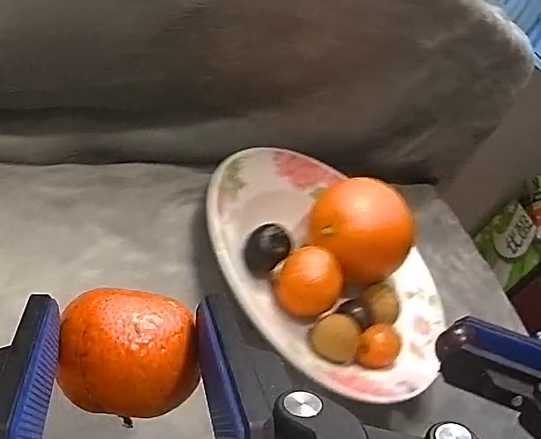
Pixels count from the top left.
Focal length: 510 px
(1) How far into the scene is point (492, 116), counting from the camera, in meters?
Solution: Somewhere near 0.494 m.
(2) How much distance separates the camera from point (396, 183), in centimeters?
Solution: Estimated at 49.5 cm.
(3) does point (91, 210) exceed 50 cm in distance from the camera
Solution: No
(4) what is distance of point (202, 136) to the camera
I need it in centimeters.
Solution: 32.3 cm, roughly.
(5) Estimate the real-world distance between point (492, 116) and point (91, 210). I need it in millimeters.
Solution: approx 424 mm
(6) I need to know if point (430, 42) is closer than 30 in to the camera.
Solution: Yes
